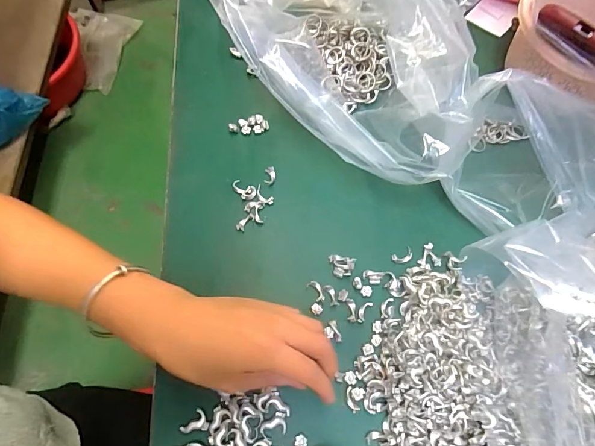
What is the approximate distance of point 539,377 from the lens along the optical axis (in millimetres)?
293

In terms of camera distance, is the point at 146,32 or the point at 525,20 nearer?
the point at 525,20

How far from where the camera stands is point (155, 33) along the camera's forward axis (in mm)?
1384

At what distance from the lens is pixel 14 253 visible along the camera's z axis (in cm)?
26.7

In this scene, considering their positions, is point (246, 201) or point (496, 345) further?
point (246, 201)

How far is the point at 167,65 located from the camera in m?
1.326

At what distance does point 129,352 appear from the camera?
1.085 metres

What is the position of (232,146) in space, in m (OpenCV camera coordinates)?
(-0.067, -0.080, 0.391)

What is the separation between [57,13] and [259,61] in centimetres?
124.0

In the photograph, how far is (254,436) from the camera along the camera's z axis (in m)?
0.285

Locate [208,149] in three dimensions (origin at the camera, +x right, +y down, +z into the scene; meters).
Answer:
(-0.091, -0.075, 0.384)

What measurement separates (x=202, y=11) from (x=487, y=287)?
0.446 m

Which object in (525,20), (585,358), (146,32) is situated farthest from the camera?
(146,32)

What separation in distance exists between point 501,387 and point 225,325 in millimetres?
223

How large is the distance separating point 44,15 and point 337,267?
1316mm

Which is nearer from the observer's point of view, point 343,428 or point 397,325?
point 343,428

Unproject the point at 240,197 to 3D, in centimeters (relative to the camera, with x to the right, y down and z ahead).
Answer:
(-5.5, -2.5, 36.6)

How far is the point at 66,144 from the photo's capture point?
49.06 inches

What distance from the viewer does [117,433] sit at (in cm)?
42.7

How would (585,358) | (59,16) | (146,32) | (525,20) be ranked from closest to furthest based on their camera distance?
1. (585,358)
2. (525,20)
3. (59,16)
4. (146,32)

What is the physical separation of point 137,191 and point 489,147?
47.37 inches

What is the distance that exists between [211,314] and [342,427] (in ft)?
0.461

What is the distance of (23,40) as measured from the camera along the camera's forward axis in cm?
113.0
